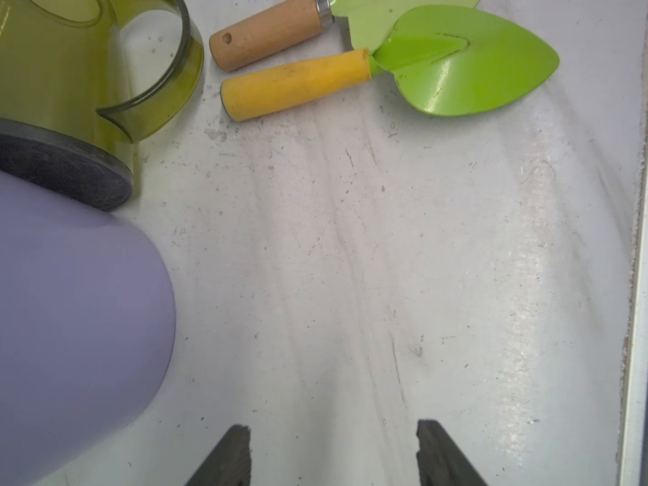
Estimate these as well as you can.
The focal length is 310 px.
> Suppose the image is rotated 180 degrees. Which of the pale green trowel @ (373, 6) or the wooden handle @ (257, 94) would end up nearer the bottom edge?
the pale green trowel
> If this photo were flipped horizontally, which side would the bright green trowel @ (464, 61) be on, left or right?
left
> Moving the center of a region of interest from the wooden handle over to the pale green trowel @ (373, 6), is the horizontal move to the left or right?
right
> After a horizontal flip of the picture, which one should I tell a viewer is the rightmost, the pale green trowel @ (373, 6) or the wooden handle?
the wooden handle
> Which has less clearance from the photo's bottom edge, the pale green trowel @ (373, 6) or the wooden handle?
the wooden handle
